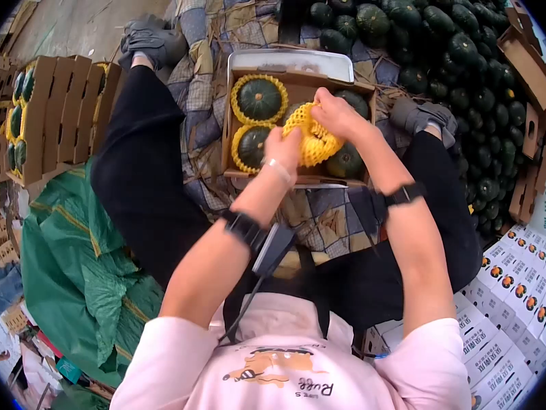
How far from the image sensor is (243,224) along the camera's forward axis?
10.46 inches

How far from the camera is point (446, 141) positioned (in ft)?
1.25

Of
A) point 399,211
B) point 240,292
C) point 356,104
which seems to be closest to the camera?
point 399,211

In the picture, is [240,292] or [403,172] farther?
[240,292]

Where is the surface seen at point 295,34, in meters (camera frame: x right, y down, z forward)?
(0.060, -0.439, 0.407)

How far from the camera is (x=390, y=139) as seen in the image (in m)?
0.53

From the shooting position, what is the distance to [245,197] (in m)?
0.29

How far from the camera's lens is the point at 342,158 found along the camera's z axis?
40.0cm

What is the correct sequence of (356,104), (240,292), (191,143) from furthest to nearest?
(191,143), (356,104), (240,292)

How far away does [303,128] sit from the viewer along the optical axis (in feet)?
1.17

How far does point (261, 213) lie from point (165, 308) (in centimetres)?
17.9

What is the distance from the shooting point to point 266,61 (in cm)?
39.9

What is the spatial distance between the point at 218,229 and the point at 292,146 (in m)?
0.17

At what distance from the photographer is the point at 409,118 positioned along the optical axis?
44.3cm

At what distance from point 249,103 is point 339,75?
23.0 cm

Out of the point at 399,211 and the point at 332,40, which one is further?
the point at 332,40

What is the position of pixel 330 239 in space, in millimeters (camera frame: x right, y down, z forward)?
(164, 99, 581)

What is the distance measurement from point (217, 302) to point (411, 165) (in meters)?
0.55

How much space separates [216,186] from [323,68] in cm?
39.9

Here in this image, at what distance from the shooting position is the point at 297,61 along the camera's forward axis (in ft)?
1.31

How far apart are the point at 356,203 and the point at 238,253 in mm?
172

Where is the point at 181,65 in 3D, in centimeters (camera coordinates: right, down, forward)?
(-23.5, -36.0, 41.6)

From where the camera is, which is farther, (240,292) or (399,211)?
(240,292)
